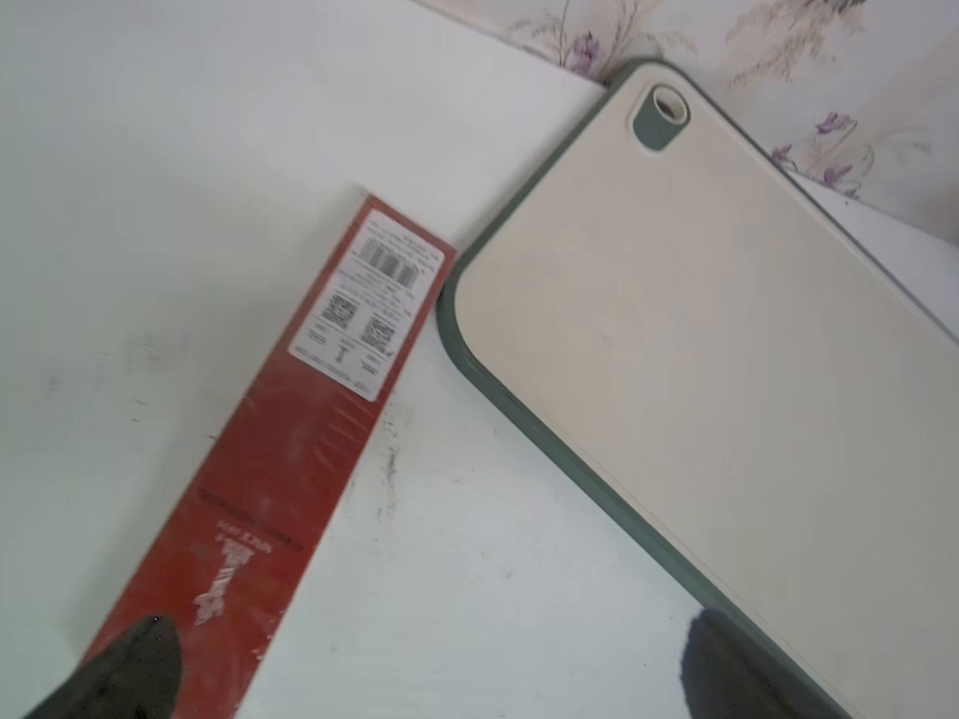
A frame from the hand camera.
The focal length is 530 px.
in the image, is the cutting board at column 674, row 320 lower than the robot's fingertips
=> No.
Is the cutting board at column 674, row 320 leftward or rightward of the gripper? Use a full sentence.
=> Compared with the jaws, the cutting board at column 674, row 320 is off to the right.
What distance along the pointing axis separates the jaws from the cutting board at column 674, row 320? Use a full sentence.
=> To be level with the cutting board at column 674, row 320, the gripper must still advance 202 millimeters.
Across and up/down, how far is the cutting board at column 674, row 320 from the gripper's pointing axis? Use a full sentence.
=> In gripper coordinates, pointing the fingers straight at the cutting board at column 674, row 320 calls for a shift of 132 millimeters right and 35 millimeters down.
